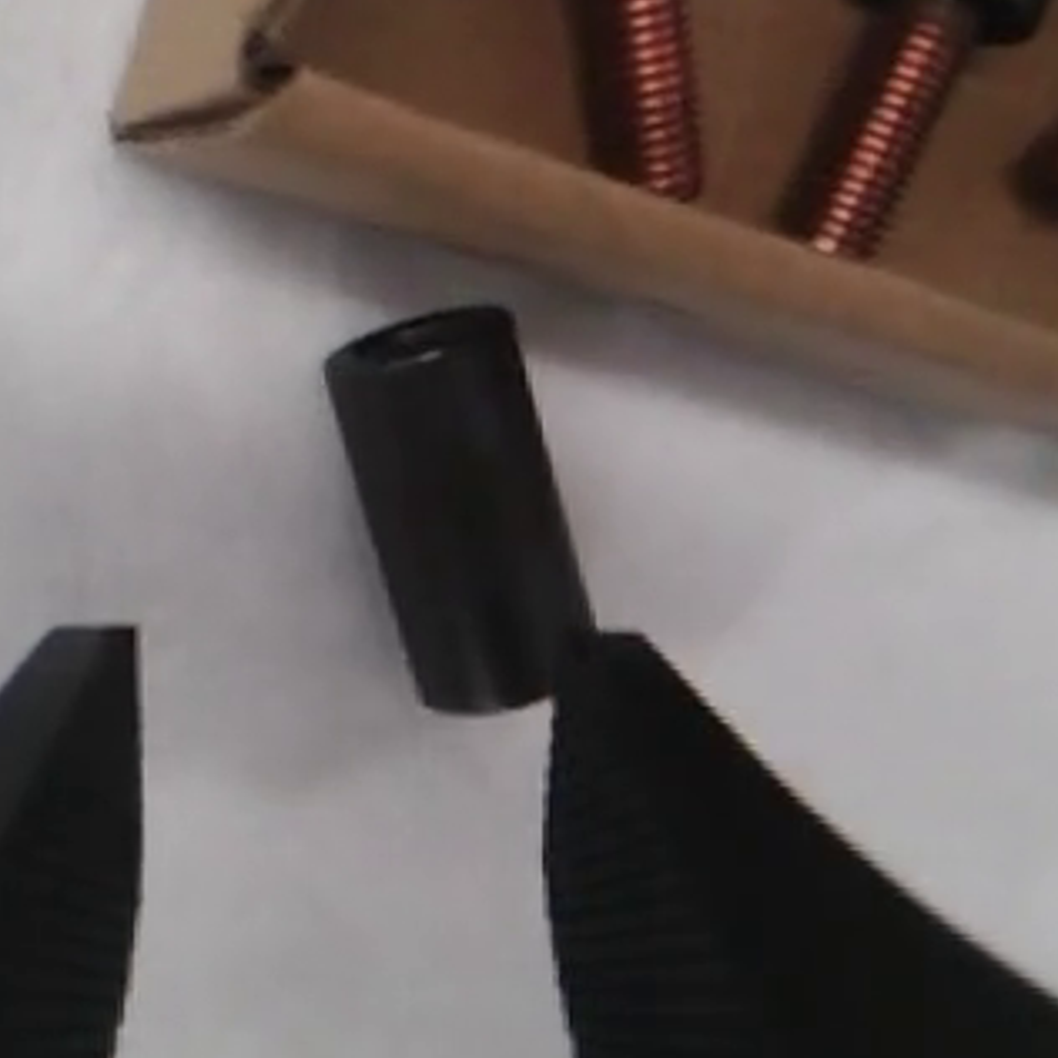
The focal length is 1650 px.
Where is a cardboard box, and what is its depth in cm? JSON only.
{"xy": [671, 246], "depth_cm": 11.0}
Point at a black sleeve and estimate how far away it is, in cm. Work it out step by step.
Position in the image: (463, 510)
Opposite edges: (412, 321), (514, 709)
Apparent span = sqrt((514 - 412)^2 + (709 - 321)^2) = 401 px
Physical span: about 3.6 cm
Distance from the camera = focal length * physical span / apparent span = 1650 * 3.6 / 401 = 14.8 cm
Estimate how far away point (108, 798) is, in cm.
10.4
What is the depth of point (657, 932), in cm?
8.9
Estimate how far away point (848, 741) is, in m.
0.18
